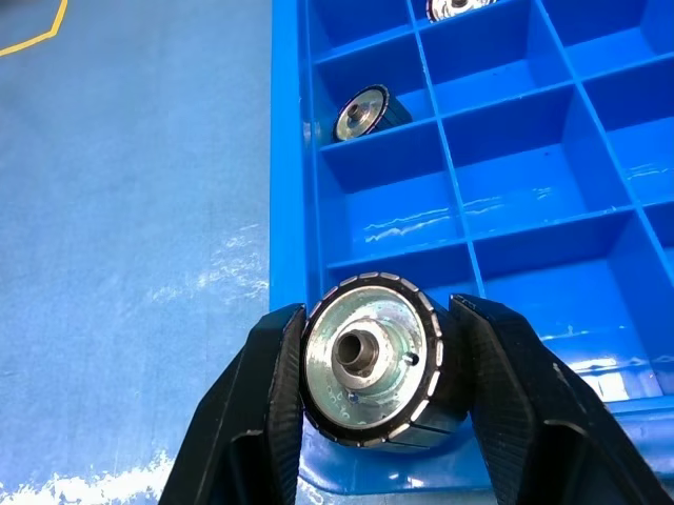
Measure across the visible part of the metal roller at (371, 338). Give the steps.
Physical span ≈ 4.0 cm
Opposite edges: (359, 275), (393, 450)
Apparent span = √((393 - 359)² + (450 - 275)²) = 178 px
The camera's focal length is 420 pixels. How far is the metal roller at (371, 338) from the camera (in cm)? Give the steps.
Distance = focal length · physical span / apparent span = 420 · 4.0 / 178 = 9.4 cm
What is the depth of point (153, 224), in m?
0.24
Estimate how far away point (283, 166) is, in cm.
14.3
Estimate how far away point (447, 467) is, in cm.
9.0
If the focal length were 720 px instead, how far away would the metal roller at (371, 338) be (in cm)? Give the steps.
Distance = focal length · physical span / apparent span = 720 · 4.0 / 178 = 16.2 cm
